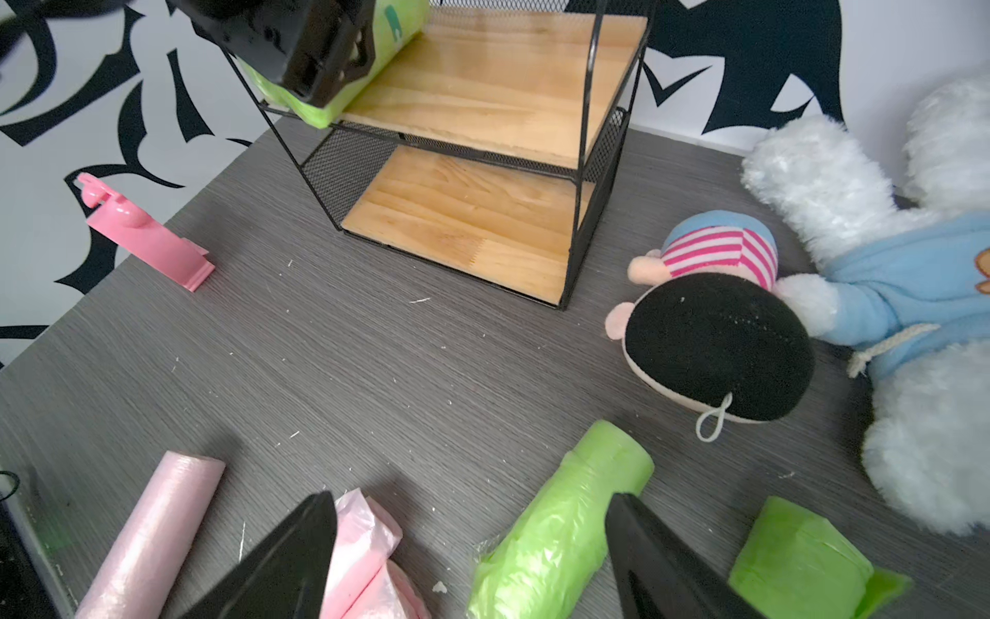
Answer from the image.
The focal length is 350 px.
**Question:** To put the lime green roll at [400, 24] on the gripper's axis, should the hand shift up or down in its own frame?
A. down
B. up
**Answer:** B

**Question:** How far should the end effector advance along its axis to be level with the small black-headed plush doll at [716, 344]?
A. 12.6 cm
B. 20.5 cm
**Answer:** A

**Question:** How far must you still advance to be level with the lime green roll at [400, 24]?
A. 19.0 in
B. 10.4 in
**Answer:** B

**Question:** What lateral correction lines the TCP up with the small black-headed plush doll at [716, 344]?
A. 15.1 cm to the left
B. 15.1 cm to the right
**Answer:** B

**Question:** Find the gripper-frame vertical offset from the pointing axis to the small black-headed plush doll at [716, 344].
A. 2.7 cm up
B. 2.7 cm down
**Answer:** B

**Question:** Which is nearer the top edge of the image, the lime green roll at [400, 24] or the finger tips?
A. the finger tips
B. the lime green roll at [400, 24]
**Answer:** B

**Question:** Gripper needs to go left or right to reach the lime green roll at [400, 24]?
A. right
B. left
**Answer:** B

